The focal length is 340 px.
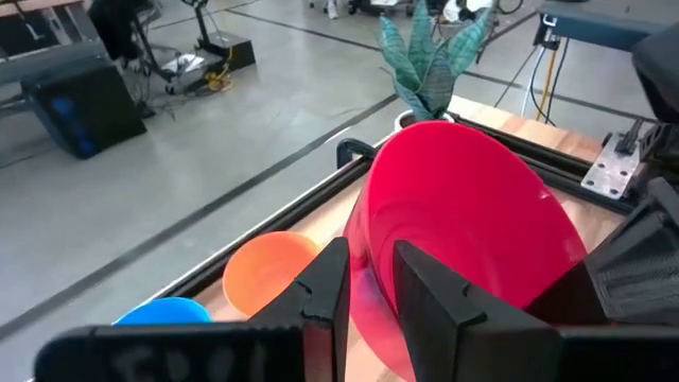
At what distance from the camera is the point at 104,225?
1.814m

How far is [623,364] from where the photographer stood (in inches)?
1.45

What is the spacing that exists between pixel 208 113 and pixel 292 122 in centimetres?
72.0

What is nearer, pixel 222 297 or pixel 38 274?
pixel 222 297

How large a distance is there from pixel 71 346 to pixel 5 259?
2.335m

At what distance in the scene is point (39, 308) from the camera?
145.9 cm

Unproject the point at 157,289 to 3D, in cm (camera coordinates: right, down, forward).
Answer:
(-80.9, 41.5, 149.2)

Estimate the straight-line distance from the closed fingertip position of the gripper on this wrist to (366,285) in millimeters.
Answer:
11

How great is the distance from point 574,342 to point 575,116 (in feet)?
9.754

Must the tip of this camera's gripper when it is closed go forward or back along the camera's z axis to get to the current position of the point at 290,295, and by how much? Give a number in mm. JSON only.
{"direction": "back", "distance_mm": 41}

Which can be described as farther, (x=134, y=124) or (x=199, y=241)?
(x=134, y=124)

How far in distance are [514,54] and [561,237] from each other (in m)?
3.749

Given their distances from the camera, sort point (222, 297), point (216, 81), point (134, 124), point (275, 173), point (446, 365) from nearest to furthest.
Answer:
point (446, 365)
point (222, 297)
point (275, 173)
point (134, 124)
point (216, 81)

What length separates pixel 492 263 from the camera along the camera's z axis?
7.05 inches

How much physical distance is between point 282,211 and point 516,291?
0.377m

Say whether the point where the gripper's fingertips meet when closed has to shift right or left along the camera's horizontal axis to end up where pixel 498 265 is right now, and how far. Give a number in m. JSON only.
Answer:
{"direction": "right", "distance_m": 0.071}

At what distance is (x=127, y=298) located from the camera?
1465 mm

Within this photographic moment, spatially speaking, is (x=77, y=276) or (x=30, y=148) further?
(x=30, y=148)

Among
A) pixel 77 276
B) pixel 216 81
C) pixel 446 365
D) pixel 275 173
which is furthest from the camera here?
pixel 216 81

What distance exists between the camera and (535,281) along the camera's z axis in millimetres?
165

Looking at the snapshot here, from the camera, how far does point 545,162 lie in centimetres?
57.2

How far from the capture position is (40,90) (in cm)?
195.7

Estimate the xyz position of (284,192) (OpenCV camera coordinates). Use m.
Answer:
(-0.321, -0.009, 1.921)

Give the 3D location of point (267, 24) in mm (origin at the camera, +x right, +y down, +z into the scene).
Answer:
(-940, -2134, 4305)

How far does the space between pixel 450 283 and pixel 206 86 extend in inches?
131.66

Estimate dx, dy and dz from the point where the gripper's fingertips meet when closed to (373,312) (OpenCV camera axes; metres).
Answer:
(0.000, 0.020, 0.005)

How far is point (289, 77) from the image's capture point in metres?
3.086
